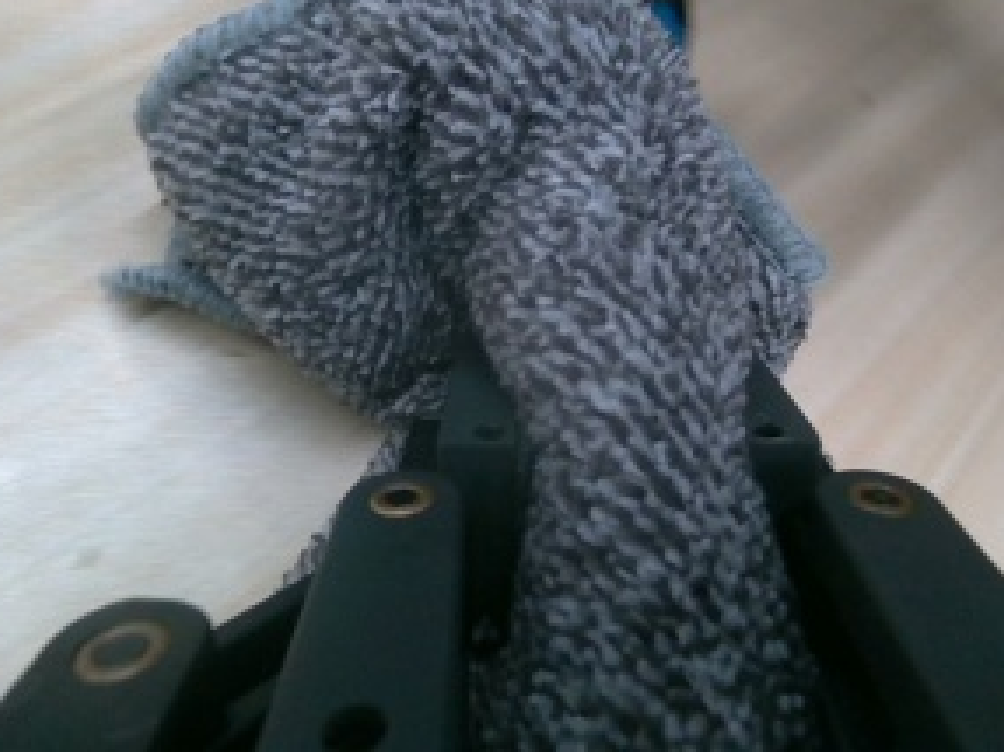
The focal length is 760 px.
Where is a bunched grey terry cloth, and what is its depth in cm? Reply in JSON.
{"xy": [550, 243], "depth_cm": 7.0}
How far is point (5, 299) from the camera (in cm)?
10.3
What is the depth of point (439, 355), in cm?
8.5
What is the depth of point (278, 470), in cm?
10.7
